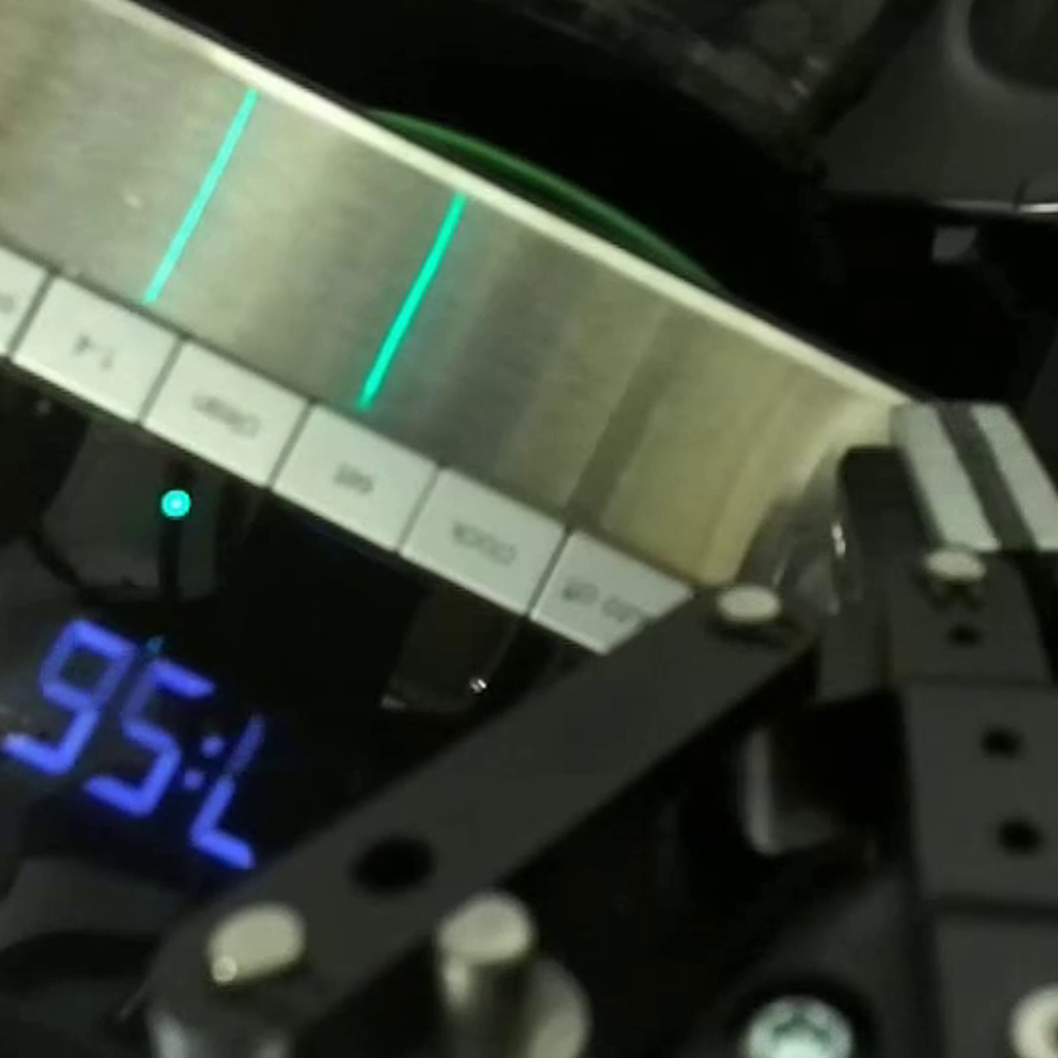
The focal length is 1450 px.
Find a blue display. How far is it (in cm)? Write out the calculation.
Position in the image: (89, 651)
Edges: (122, 814), (192, 673)
Size in the image = √((192 − 122)² + (814 − 673)²) = 157 px
True size ≈ 1.6 cm
Depth = focal length × true size / size in the image = 1450 × 1.6 / 157 = 14.8 cm
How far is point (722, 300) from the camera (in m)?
0.172
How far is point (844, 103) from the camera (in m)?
0.209
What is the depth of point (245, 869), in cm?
15.2
